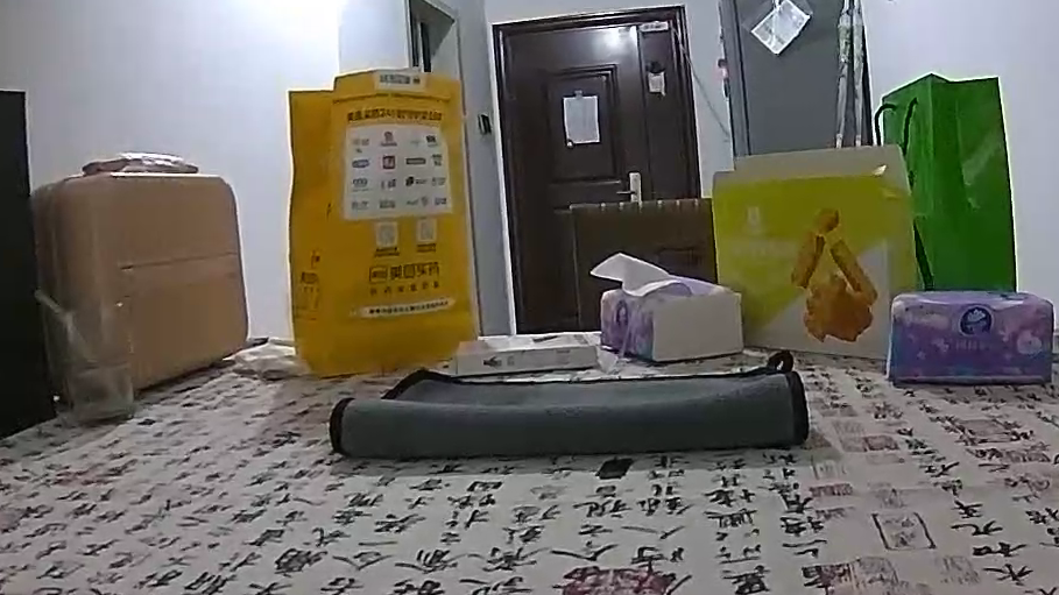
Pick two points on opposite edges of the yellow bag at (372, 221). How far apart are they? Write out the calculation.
True size ≈ 19.1 cm
Edges: (290, 227), (467, 215)
Size in the image = √((467 - 290)² + (227 - 215)²) = 177 px
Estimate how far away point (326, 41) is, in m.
3.047
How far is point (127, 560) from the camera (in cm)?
38.3
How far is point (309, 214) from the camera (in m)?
0.880
